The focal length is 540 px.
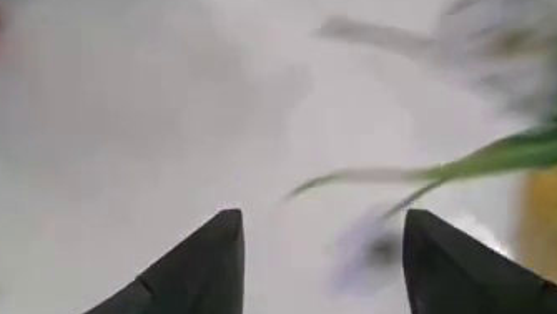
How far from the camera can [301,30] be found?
1.584 feet

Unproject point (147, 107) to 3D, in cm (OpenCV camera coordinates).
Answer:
(-12.4, -4.7, 50.5)

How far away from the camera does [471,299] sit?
76mm

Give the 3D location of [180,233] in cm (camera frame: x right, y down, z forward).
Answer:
(-7.9, 6.1, 43.0)

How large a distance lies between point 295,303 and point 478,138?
17.3 centimetres

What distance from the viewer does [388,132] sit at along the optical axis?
40.7 cm

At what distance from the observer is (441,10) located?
441mm

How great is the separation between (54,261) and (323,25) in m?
0.313

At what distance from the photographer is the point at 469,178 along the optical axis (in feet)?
1.209

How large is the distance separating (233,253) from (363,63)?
37.5cm

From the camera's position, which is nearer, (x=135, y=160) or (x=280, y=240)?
(x=280, y=240)

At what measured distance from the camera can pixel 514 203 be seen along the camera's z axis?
35.1 cm

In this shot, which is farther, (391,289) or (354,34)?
(354,34)

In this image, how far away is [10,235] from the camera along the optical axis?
0.491 m

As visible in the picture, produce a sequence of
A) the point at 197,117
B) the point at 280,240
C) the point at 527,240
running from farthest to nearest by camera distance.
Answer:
the point at 197,117
the point at 280,240
the point at 527,240

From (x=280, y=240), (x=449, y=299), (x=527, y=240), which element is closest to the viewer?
(x=449, y=299)

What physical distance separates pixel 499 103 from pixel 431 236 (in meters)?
0.328

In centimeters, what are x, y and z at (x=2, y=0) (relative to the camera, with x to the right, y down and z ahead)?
(-35.3, -20.0, 67.2)

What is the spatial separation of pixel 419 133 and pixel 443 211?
64 mm

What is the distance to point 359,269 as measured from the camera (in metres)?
0.367

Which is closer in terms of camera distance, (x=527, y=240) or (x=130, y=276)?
(x=527, y=240)

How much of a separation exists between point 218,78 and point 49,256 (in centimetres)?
21.6

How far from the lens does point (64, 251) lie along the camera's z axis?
1.516 ft
